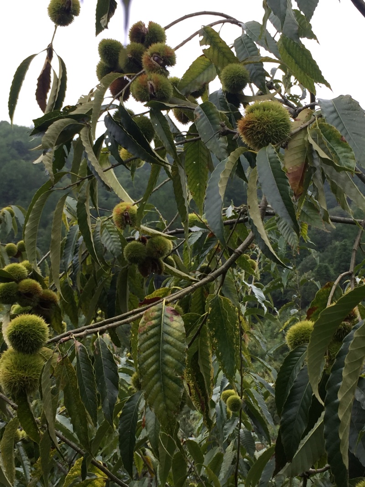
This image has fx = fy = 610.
What is the depth value of point [153, 313]?
[A] 72.6 cm
[B] 137.1 cm
-> A
Let me know the depth of the spiky chestnut bur at [264, 124].
[A] 43.7 cm
[B] 80.4 cm
-> B
Need depth of the drooping leaf at [162, 362] from the camera.
[A] 26.6 cm
[B] 69.3 cm
[C] 42.9 cm
[D] 111.9 cm
-> B
Out of the brown chestnut bur at [151, 88] and point [362, 340], which one is the farther away?
[A] the brown chestnut bur at [151, 88]
[B] point [362, 340]
-> A
So how far away from us is point [112, 235] in this picture?
[A] 66.7 cm
[B] 121.1 cm
-> B
Quick one: depth of point [104, 386]?
[A] 181.9 cm
[B] 82.8 cm
-> B
